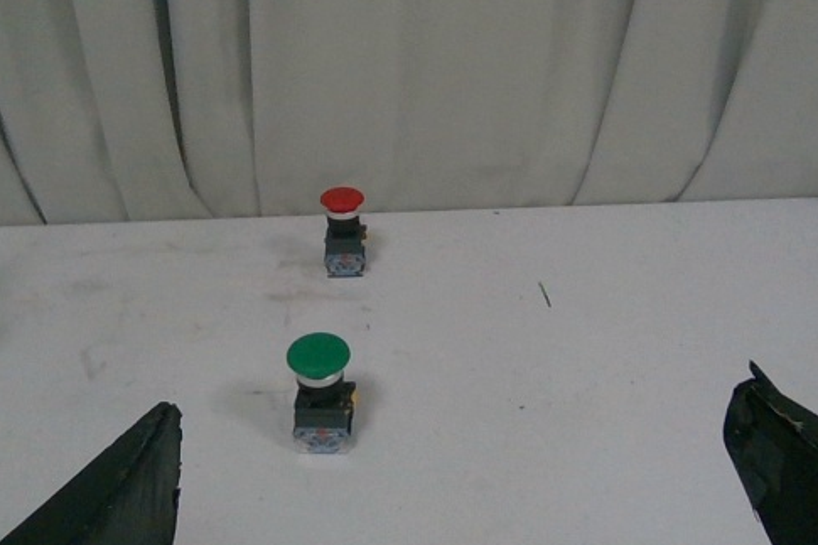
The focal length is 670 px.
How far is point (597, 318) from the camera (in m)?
0.550
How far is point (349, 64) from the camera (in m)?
0.605
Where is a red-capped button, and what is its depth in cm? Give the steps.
Position in the image: (338, 199)
Edge pixels: (321, 200), (363, 200)
Span in pixels = 363 - 321 = 42 px
Actual span ≈ 3.6 cm
Distance = focal length · actual span / span in pixels = 670 · 3.6 / 42 = 57.4 cm
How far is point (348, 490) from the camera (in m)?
0.404
